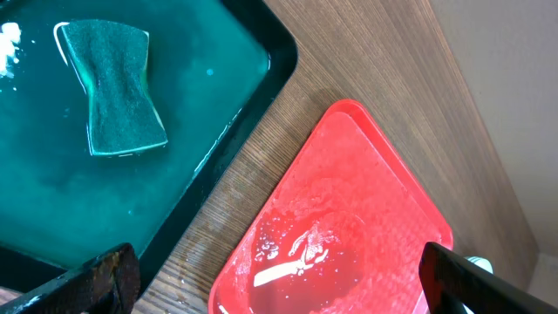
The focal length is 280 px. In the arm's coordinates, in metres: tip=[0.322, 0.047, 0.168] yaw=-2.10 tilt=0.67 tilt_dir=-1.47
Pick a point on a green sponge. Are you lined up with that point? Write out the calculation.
Green sponge: at (107, 44)
Where the gripper would land if it went straight down: (167, 181)
Gap right in the picture ≈ -0.042 m
Gap up in the picture ≈ 0.100 m
Picture right, in the arm's axes = (cos(yaw), sin(yaw)) = (cos(-2.10), sin(-2.10)) = (-0.505, -0.863)
Picture up, in the arm's axes = (-sin(yaw), cos(yaw)) = (0.863, -0.505)
Move = gap right × picture right + gap up × picture up = -0.042 × (-0.505, -0.863) + 0.100 × (0.863, -0.505) = (0.108, -0.014) m
Target = tip + move = (0.322, 0.047) + (0.108, -0.014) = (0.430, 0.033) m
Length of the move = √(0.108² + (-0.014)²) = 0.109 m
Lined up (within 0.02 m)? 0.109 ≥ 0.02, so no
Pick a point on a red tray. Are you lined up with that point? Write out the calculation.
Red tray: at (324, 258)
Where the gripper would land if it went straight down: (167, 181)
Gap right in the picture ≈ 0.187 m
Gap up in the picture ≈ -0.116 m
Picture right, in the arm's axes = (cos(yaw), sin(yaw)) = (cos(-2.10), sin(-2.10)) = (-0.505, -0.863)
Picture up, in the arm's axes = (-sin(yaw), cos(yaw)) = (0.863, -0.505)
Move = gap right × picture right + gap up × picture up = 0.187 × (-0.505, -0.863) + (-0.116) × (0.863, -0.505) = (-0.195, -0.103) m
Target = tip + move = (0.322, 0.047) + (-0.195, -0.103) = (0.127, -0.056) m
Length of the move = √((-0.195)² + (-0.103)²) = 0.221 m
Lined up (within 0.02 m)? 0.221 ≥ 0.02, so no
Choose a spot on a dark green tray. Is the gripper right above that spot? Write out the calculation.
Dark green tray: at (26, 273)
Where the gripper would land if it went straight down: (167, 181)
Gap right in the picture ≈ -0.094 m
Gap up in the picture ≈ -0.053 m
Picture right, in the arm's axes = (cos(yaw), sin(yaw)) = (cos(-2.10), sin(-2.10)) = (-0.505, -0.863)
Picture up, in the arm's axes = (-sin(yaw), cos(yaw)) = (0.863, -0.505)
Move = gap right × picture right + gap up × picture up = -0.094 × (-0.505, -0.863) + (-0.053) × (0.863, -0.505) = (0.002, 0.108) m
Target = tip + move = (0.322, 0.047) + (0.002, 0.108) = (0.324, 0.155) m
Length of the move = √(0.002² + 0.108²) = 0.108 m
Lined up (within 0.02 m)? 0.108 ≥ 0.02, so no
